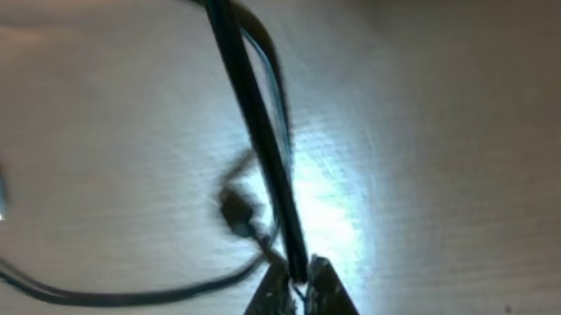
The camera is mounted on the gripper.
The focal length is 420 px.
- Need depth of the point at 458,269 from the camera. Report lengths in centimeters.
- About 18.7 cm
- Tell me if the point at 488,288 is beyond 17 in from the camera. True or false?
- False
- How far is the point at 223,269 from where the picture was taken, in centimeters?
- About 20.4 cm
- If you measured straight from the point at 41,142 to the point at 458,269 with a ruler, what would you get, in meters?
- About 0.193 m
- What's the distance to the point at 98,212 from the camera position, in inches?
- About 7.8 in
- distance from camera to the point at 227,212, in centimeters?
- About 18.8 cm
